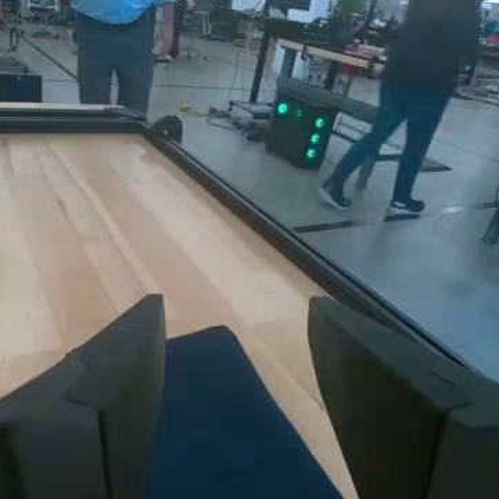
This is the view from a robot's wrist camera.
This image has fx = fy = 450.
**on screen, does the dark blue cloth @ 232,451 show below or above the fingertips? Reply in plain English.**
In the picture, the dark blue cloth @ 232,451 is below the fingertips.

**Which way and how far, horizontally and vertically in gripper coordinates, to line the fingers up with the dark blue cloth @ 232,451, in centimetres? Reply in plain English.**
To line the gripper up with the dark blue cloth @ 232,451 in its own frame, it should move 1.2 cm right and 12.1 cm down.

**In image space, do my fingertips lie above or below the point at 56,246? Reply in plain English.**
In the picture, the fingertips are below the point at 56,246.

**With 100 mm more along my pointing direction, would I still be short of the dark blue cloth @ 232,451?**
no

